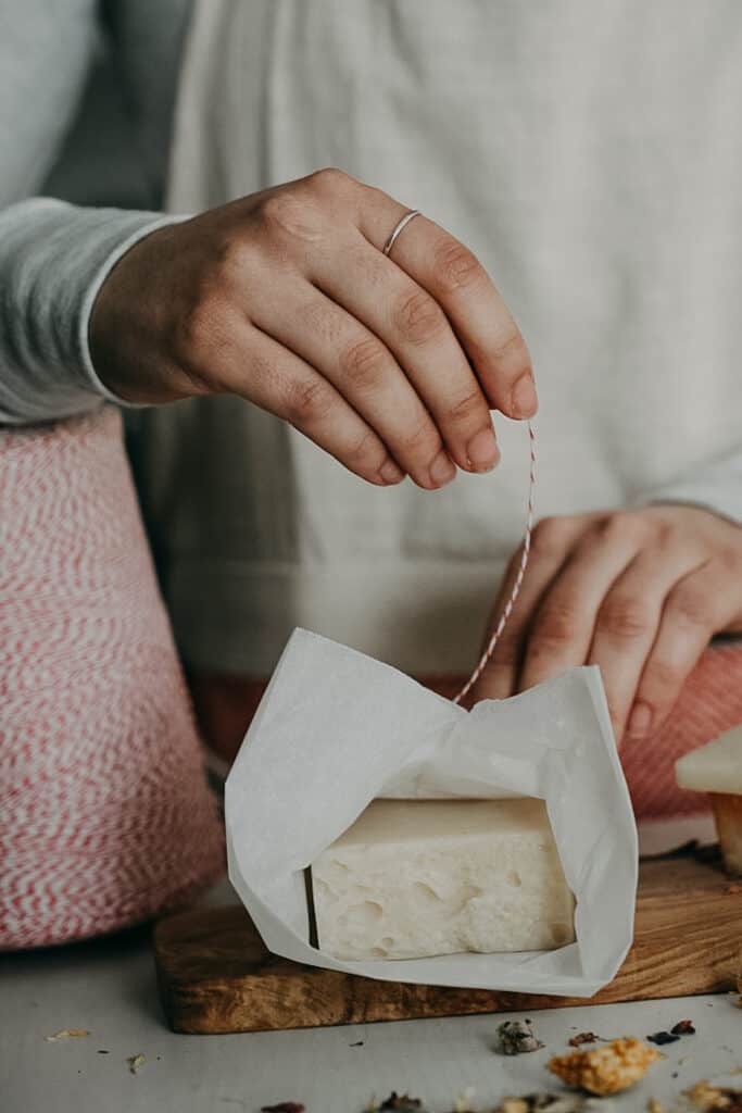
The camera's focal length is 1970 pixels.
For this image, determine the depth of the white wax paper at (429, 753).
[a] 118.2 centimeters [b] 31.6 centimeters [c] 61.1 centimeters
[c]
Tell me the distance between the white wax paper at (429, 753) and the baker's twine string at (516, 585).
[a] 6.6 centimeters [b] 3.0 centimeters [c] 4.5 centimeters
[a]
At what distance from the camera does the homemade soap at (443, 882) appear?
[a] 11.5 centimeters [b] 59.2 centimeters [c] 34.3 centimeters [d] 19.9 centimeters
[b]
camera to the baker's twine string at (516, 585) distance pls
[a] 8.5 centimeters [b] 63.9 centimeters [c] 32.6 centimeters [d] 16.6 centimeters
[b]
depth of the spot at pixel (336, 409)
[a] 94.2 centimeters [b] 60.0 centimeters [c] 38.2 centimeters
[b]
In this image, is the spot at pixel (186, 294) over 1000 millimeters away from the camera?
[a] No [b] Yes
[a]
